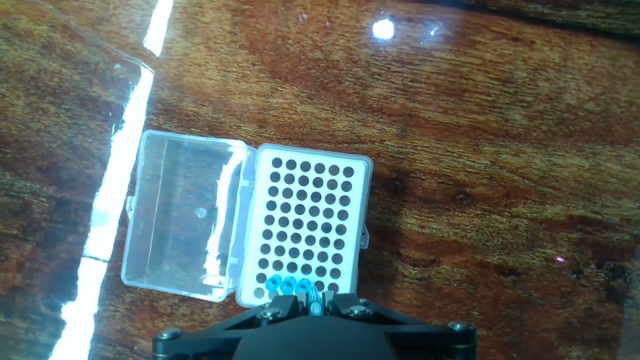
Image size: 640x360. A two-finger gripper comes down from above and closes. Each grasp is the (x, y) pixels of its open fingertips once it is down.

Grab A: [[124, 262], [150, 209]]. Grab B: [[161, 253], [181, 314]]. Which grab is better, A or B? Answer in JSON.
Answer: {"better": "B", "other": "slips"}

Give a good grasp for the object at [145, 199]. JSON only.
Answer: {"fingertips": [[110, 248], [164, 224]]}

